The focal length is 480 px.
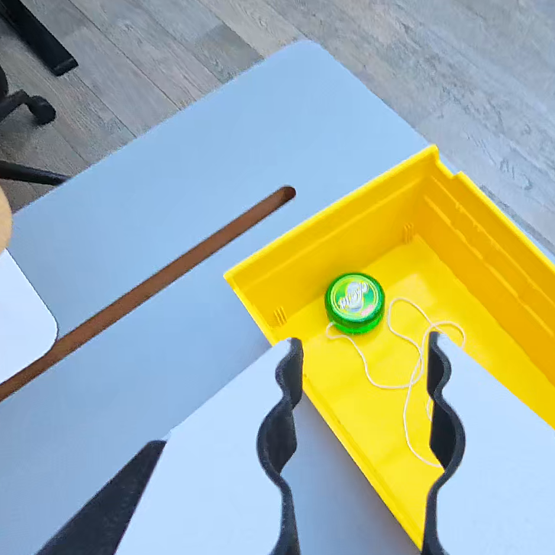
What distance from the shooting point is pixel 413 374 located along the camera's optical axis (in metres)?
0.42

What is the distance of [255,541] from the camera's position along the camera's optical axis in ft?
0.22

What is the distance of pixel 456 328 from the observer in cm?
44.0

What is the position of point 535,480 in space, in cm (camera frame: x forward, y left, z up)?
(7.1, -4.5, -3.5)

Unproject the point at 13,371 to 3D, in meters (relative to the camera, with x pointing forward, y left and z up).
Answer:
(0.493, 0.240, -0.097)

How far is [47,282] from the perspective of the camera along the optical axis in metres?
0.54

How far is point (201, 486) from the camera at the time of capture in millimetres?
81

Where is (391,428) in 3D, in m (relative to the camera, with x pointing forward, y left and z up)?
(0.402, -0.103, -0.138)

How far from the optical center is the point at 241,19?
1.90 metres

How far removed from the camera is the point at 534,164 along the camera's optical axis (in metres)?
1.43

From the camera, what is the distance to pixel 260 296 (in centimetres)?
42.8

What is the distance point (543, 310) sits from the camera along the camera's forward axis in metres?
0.37
